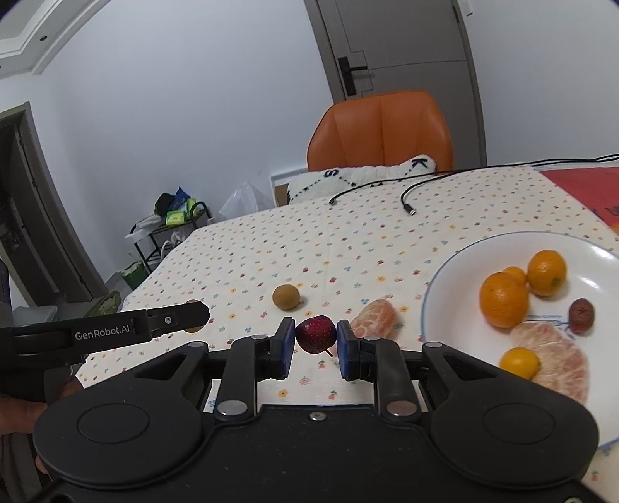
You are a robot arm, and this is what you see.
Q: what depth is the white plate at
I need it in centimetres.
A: Roughly 21.8cm.
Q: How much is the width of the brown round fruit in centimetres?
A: Roughly 2.8cm.
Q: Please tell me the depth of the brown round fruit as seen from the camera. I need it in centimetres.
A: Roughly 27.9cm.
